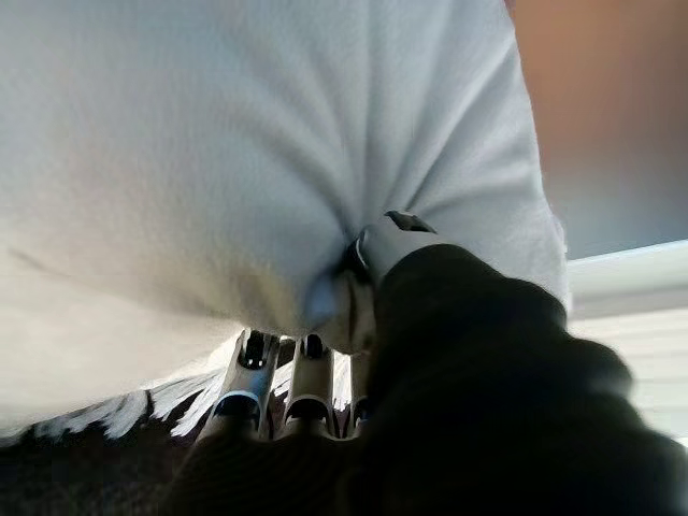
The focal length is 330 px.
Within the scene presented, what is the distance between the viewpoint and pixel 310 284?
3.66 inches

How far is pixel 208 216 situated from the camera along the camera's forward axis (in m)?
0.08

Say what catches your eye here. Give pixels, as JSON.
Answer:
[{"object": "cushion", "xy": [214, 161]}]

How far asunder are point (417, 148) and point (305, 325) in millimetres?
70

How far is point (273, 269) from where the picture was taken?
0.09 m

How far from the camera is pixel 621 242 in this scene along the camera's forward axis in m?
0.62

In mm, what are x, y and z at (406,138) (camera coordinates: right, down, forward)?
(24, -41, 109)

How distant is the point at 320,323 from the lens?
9.4cm

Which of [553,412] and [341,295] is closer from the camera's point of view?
[553,412]

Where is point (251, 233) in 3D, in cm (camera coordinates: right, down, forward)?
(-2.2, -0.7, 8.4)

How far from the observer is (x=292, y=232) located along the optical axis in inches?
3.52

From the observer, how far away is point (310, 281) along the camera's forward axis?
0.09 meters

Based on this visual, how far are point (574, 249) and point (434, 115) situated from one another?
27.56 inches

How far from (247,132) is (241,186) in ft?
0.04

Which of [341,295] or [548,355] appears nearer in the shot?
[548,355]

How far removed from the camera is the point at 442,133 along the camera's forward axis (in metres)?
0.11
